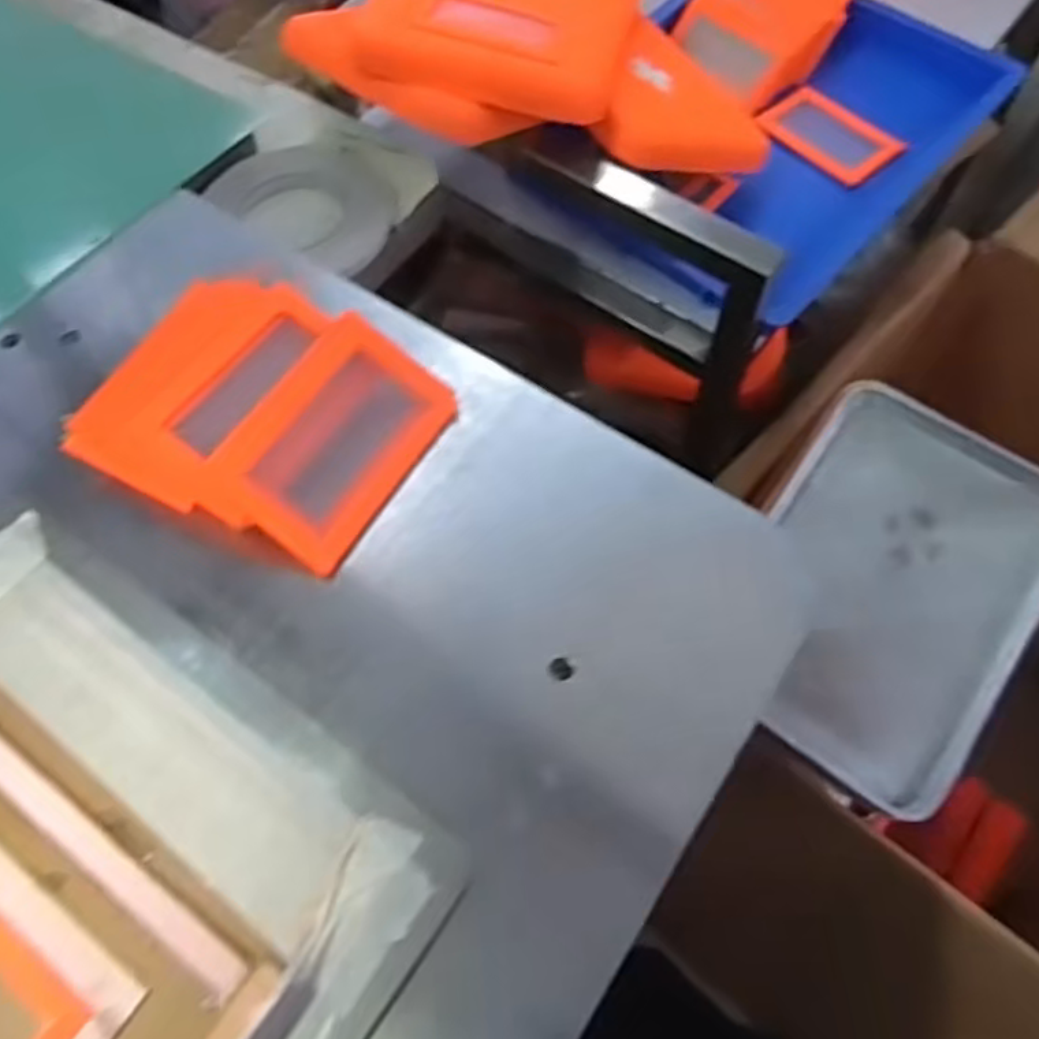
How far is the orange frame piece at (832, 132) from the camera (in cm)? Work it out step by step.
Opposite edges: (773, 104), (882, 168)
Real span ≈ 10.5 cm
Span in pixels = sqrt((882 - 773)^2 + (168 - 104)^2) = 126 px
Focal length ≈ 910 px
Distance from the camera = focal length * real span / span in pixels = 910 * 10.5 / 126 = 75.8 cm
